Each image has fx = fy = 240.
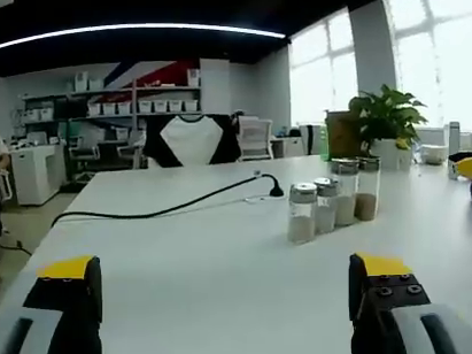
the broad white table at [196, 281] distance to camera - 27.8 cm
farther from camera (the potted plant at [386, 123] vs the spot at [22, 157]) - the spot at [22, 157]
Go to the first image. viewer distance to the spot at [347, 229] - 40.7 cm
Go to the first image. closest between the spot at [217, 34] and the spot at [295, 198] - the spot at [295, 198]
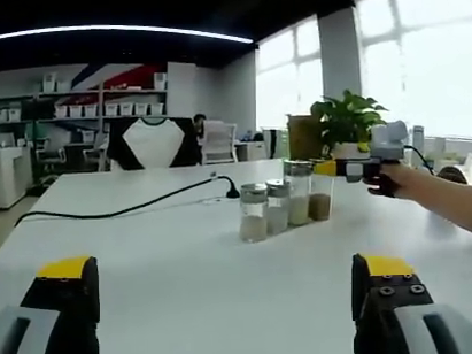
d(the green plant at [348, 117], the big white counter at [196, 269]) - 94.5 cm
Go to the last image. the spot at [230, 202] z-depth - 61.3 cm
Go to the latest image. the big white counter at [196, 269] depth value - 30.6 cm
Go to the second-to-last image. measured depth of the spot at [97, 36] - 366.9 cm
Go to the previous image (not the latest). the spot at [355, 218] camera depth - 45.6 cm
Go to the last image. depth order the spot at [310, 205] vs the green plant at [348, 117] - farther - the green plant at [348, 117]
